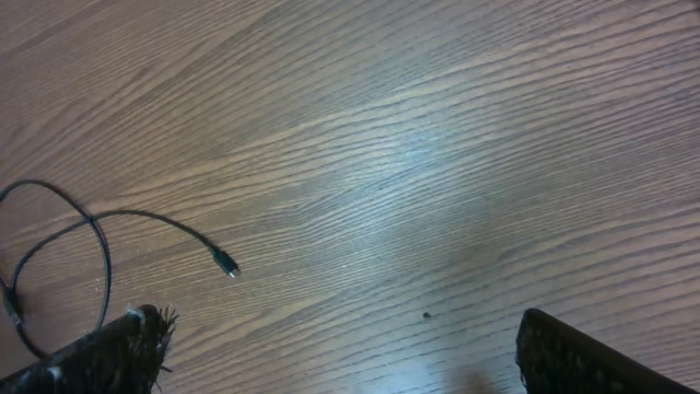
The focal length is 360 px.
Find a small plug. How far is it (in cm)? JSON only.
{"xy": [222, 258], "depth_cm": 35.9}
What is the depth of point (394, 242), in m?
0.325
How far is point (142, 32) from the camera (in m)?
0.383
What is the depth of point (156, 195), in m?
0.380
